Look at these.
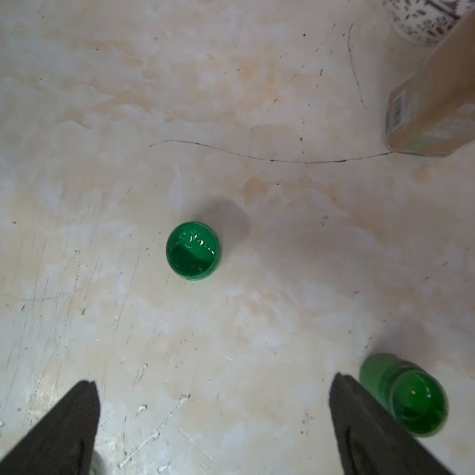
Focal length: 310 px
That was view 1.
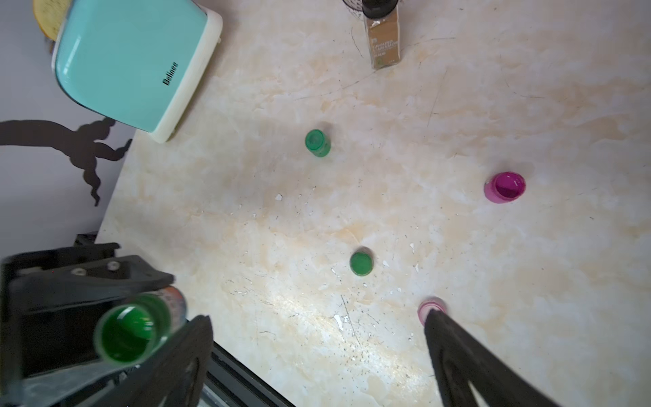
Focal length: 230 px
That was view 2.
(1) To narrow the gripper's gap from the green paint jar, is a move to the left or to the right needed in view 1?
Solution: right
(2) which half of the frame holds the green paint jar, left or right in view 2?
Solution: left
